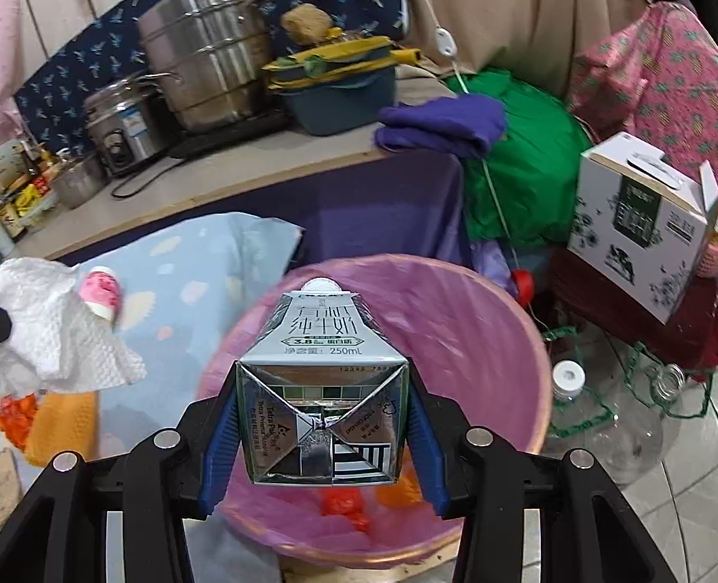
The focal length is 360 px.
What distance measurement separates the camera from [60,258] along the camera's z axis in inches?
22.31

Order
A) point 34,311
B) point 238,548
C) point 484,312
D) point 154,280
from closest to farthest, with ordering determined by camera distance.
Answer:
point 34,311 → point 238,548 → point 484,312 → point 154,280

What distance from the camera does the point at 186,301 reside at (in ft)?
1.24

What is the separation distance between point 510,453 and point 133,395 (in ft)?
1.09

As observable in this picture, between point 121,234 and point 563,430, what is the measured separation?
32.06 inches

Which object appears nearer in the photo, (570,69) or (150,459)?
(150,459)

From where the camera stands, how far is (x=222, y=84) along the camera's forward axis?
1.950 ft

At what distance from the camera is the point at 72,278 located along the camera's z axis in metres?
0.15

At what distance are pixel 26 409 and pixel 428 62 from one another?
41.60 inches

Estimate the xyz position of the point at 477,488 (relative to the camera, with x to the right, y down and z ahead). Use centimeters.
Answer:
(2.6, 4.1, 6.5)

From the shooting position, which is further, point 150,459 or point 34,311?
point 34,311

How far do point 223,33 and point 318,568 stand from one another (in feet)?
2.88

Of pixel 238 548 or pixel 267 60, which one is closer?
pixel 238 548

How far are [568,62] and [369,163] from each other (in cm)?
71.2

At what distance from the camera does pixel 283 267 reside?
1.841 feet

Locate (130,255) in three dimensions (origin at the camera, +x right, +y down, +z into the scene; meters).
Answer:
(-0.359, -0.056, 0.486)

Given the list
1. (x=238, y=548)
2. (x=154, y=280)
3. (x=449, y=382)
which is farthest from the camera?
(x=154, y=280)

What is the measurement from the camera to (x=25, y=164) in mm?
794

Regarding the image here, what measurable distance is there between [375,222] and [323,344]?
0.60 m

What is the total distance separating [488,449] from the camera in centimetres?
7.3

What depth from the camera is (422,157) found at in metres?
0.60

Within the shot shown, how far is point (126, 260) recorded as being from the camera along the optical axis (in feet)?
1.57

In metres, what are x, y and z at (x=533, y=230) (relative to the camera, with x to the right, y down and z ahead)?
(0.345, -0.117, 0.645)
